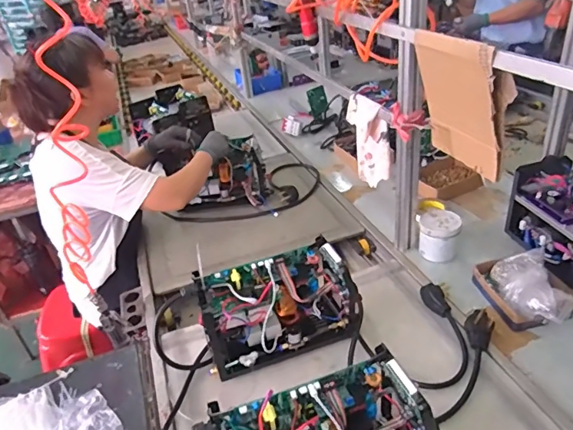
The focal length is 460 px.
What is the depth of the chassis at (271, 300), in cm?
92.2
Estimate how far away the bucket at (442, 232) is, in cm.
112.1
